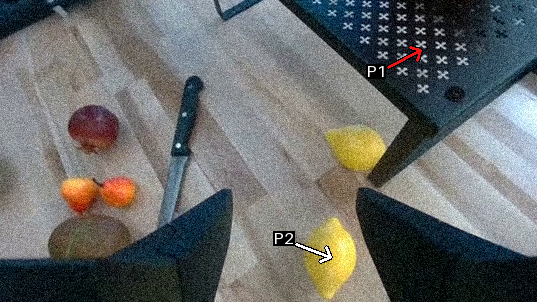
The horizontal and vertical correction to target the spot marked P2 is 0.034 m to the right and 0.101 m down.
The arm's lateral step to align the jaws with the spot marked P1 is 0.079 m to the right.
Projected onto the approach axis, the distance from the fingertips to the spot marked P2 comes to 0.080 m.
